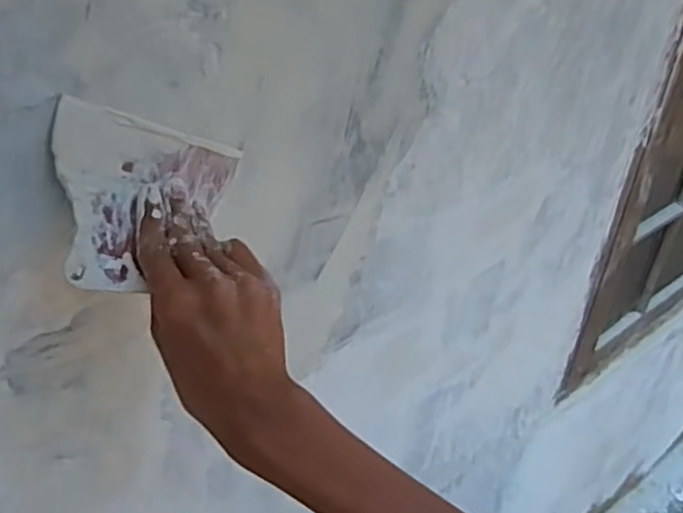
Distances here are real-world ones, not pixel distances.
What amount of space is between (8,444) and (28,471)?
0.114 feet

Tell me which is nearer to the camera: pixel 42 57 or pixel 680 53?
pixel 42 57

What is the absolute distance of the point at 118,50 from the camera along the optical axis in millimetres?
372

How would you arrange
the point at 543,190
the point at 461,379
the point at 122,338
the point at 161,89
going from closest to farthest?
the point at 161,89
the point at 122,338
the point at 543,190
the point at 461,379

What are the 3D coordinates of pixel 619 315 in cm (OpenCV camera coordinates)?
(47.2, 10.1, 117.5)

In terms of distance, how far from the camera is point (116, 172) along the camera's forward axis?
1.304ft

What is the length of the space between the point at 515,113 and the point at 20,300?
1.443 ft

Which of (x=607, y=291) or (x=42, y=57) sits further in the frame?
(x=607, y=291)

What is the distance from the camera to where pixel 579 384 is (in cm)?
118.3

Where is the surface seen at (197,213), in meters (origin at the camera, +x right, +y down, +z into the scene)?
(-0.089, -0.026, 0.427)

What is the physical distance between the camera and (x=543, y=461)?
49.49 inches

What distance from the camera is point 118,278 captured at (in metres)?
0.384

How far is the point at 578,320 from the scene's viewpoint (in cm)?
103.2

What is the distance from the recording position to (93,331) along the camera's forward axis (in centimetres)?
45.5

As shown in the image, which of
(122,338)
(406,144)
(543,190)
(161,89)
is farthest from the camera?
(543,190)

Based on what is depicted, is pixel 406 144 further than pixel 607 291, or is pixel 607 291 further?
pixel 607 291

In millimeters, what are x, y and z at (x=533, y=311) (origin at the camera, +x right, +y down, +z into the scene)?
(250, 72, 900)

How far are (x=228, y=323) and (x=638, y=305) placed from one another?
3.371ft

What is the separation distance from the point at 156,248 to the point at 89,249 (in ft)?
0.116

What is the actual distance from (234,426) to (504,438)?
2.564 feet

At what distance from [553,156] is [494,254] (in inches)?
4.69

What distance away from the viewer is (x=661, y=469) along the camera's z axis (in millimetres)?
1979

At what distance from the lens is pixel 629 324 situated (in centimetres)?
121.8
